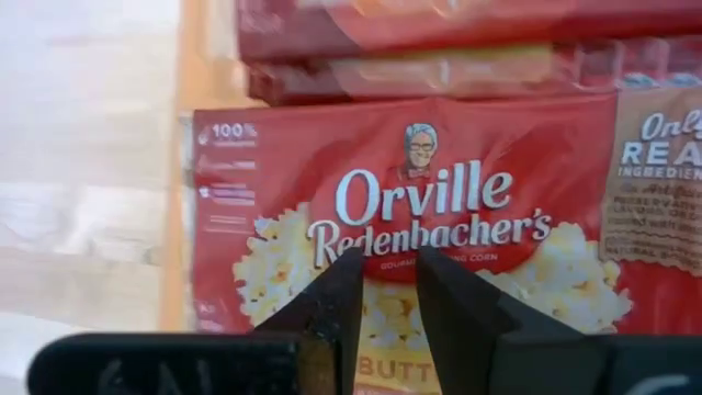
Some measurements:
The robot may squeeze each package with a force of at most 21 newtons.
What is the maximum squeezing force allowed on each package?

The maximum squeezing force allowed is 21 newtons.

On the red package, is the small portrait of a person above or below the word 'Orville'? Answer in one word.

Above

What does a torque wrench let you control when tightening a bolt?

How much turning force is applied

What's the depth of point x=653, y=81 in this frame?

9.6 cm

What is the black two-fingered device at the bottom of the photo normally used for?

Gripping and picking up objects

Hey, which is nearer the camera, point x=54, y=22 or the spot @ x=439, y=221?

the spot @ x=439, y=221

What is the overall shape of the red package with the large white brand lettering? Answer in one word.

Rectangular

